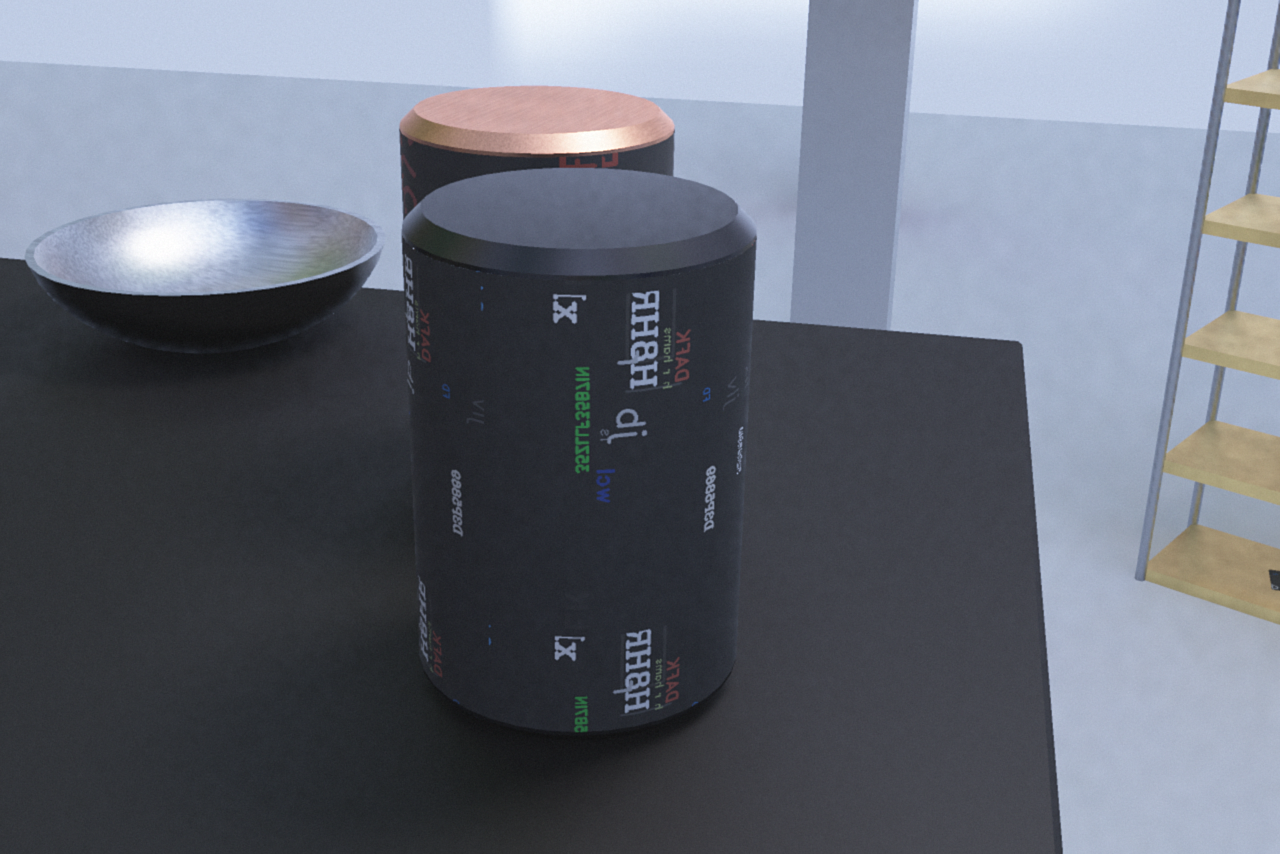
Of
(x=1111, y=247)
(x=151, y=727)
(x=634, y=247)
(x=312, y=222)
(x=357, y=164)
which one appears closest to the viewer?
(x=634, y=247)

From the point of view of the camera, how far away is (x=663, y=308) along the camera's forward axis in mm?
294

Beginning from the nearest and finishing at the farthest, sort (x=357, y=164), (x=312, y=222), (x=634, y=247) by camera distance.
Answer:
(x=634, y=247), (x=312, y=222), (x=357, y=164)

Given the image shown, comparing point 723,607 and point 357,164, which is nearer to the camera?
point 723,607

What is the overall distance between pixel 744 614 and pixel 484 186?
12.7 centimetres

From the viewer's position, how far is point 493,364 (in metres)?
0.297

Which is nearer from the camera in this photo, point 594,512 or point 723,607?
point 594,512

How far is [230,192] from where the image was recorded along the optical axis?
361.3 centimetres

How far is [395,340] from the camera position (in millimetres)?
565

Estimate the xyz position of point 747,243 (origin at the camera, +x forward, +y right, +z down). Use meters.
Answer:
(0.309, 0.022, -0.037)

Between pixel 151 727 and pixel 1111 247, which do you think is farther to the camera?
pixel 1111 247

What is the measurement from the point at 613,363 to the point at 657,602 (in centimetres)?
5.5

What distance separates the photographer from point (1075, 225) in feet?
11.406

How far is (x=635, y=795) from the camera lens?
0.314 m

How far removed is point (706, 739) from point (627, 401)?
0.270 ft

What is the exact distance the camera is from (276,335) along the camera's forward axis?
1.766 ft

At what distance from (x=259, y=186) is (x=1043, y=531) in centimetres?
229.6

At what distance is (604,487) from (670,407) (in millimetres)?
21

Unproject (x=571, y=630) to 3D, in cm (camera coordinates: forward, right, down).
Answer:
(31.6, -1.4, 4.2)

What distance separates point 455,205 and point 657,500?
0.074 m

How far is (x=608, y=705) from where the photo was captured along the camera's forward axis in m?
0.324

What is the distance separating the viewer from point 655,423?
30.2 cm

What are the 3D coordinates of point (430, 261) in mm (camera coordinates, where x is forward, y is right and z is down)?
(299, -41, -32)
